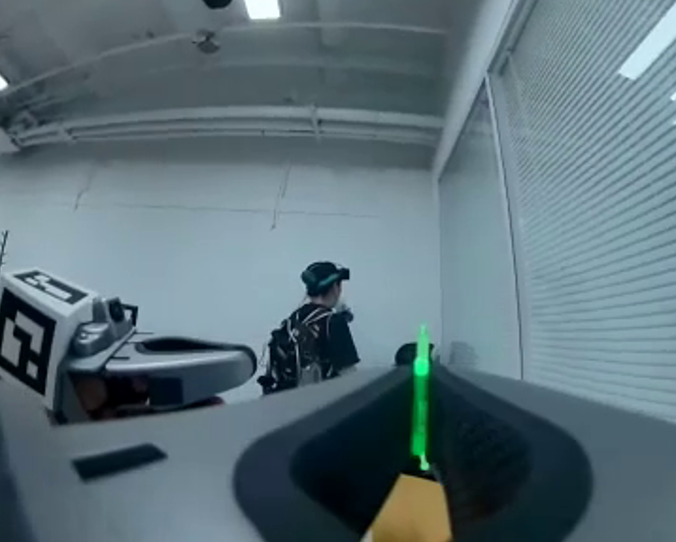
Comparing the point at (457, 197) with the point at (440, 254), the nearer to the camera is the point at (457, 197).
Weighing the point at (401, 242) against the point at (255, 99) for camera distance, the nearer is the point at (401, 242).
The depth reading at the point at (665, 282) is 27 cm.
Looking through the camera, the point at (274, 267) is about 237 cm away.
